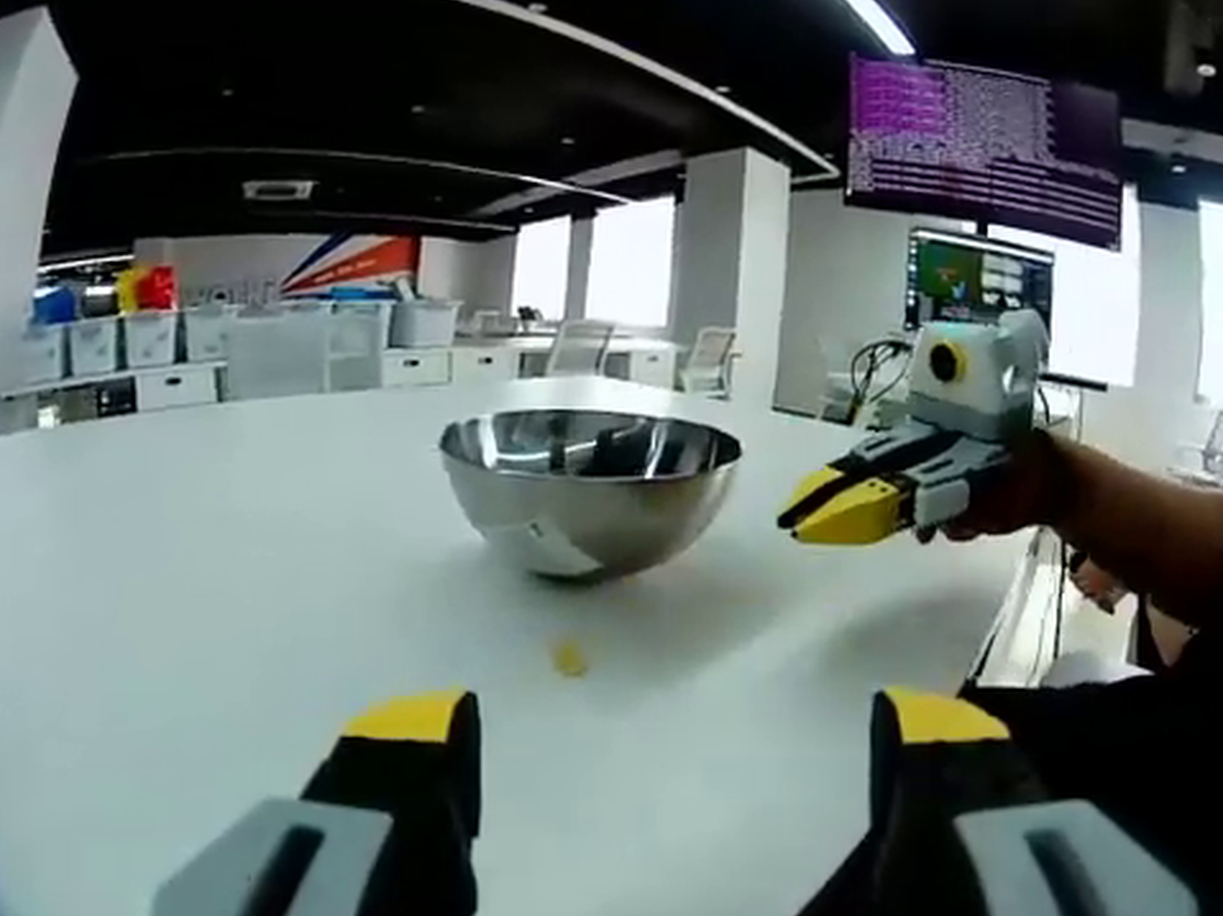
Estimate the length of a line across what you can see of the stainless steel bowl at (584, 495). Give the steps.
True size ≈ 15.2 cm
Edge pixels: (453, 485), (721, 504)
Size in the image = √((721 − 453)² + (504 − 485)²) = 269 px
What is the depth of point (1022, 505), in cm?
30.0
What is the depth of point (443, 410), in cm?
87.0
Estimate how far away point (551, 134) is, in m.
4.31
